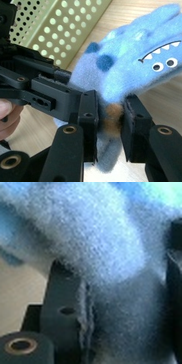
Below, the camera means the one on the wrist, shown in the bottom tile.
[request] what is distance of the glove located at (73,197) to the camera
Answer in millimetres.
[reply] 82 millimetres.
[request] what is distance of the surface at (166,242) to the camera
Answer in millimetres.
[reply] 101 millimetres.
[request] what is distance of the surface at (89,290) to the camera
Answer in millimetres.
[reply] 83 millimetres.
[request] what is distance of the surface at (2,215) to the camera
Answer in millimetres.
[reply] 84 millimetres.
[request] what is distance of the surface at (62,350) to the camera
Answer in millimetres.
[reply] 68 millimetres.
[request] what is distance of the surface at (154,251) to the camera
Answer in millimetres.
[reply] 98 millimetres.
